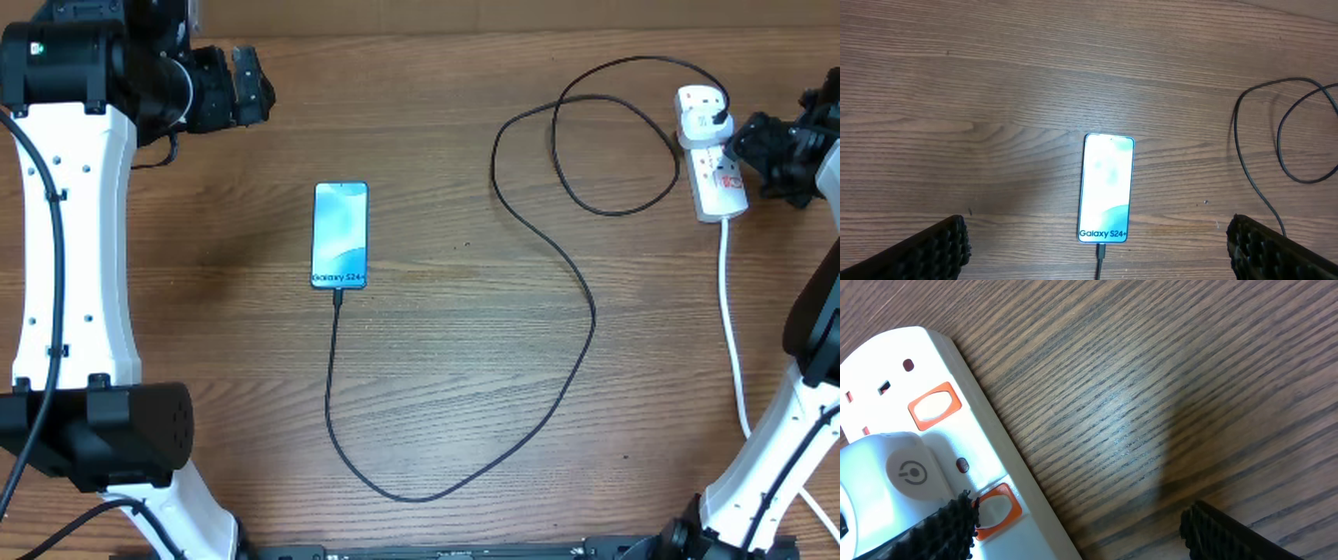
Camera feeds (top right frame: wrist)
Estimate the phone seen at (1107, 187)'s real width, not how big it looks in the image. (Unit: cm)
~7.3 cm.

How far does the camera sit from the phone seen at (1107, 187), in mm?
~372 mm.

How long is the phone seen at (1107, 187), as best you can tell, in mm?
~158 mm.

